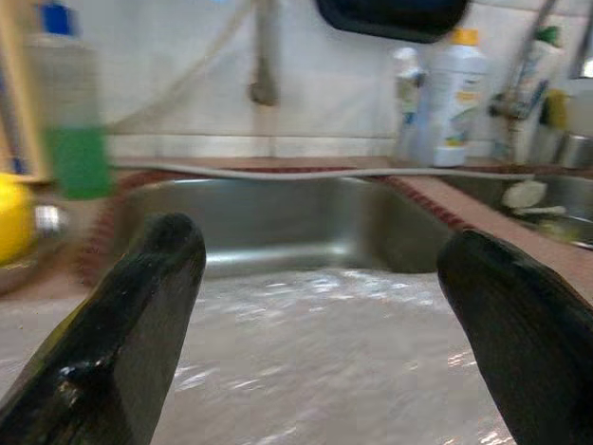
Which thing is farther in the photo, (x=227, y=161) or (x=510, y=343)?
(x=227, y=161)

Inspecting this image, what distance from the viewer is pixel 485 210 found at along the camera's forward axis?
1.659 feet

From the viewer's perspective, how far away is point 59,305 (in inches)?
9.52

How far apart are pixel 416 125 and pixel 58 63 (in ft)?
1.586

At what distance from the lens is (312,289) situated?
0.263 metres

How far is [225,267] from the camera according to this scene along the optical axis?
23.63 inches

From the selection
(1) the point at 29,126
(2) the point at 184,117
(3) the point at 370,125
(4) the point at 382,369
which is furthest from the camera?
(3) the point at 370,125

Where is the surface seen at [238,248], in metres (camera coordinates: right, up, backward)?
(-0.094, -0.041, -0.617)

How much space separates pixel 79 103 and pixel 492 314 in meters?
0.442

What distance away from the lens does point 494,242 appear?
0.088 m

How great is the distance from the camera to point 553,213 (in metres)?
0.747

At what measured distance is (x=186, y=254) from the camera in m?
0.086

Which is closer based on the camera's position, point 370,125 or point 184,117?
point 184,117

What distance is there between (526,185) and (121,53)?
0.725 metres

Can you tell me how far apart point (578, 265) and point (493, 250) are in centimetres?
37.9

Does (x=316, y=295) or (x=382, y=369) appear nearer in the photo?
(x=382, y=369)

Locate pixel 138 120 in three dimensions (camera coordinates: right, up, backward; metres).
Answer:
(-0.243, 0.157, -0.583)

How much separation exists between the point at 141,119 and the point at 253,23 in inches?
8.79

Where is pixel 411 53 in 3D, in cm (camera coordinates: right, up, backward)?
(17.0, 25.0, -56.0)

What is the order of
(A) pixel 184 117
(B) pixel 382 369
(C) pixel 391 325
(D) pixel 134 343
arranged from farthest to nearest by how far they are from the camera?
(A) pixel 184 117 > (C) pixel 391 325 > (B) pixel 382 369 > (D) pixel 134 343

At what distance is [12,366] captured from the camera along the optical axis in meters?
0.196

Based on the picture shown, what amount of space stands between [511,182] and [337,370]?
0.656 metres

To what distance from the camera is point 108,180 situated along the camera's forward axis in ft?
1.495
